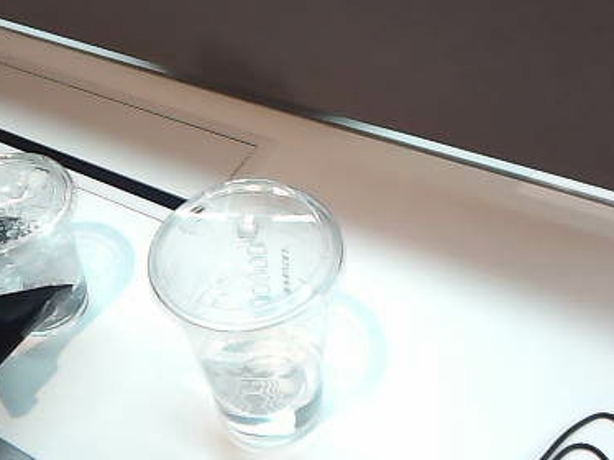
true width of the taller cup @ (x=243, y=263) = 3 in
estimated depth of the taller cup @ (x=243, y=263) = 14 in
